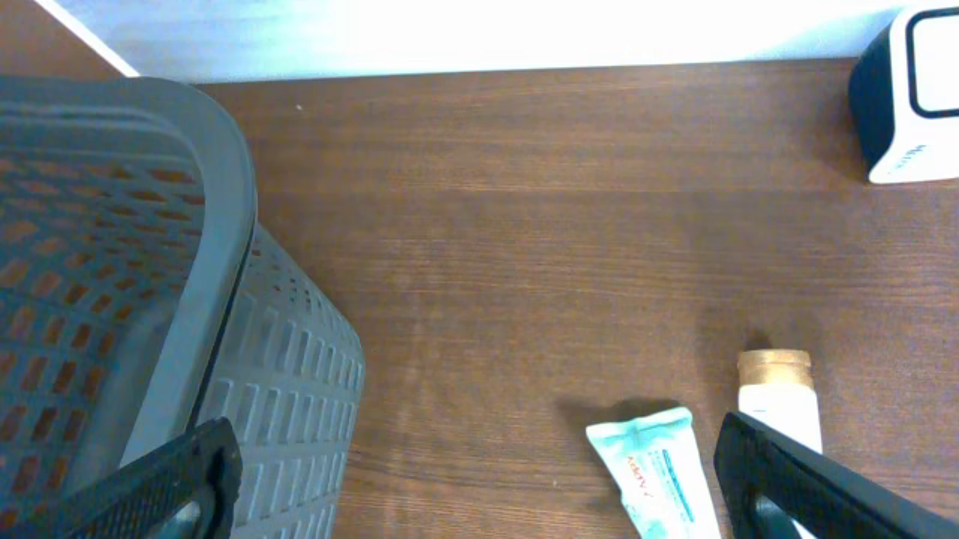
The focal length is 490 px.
Robot self-check: advance 58 cm in gripper direction; still short of the grey perforated plastic basket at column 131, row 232?
no

Robot self-check: advance 29 cm in gripper direction; still short of the green wipes pack?
no

Gripper needs to face the green wipes pack. What's the shift across and up/down?
You'd go 12.4 cm to the right and 20.6 cm down.

From the jaws, how far left or right is the grey perforated plastic basket?
Looks like 24.8 cm to the left.

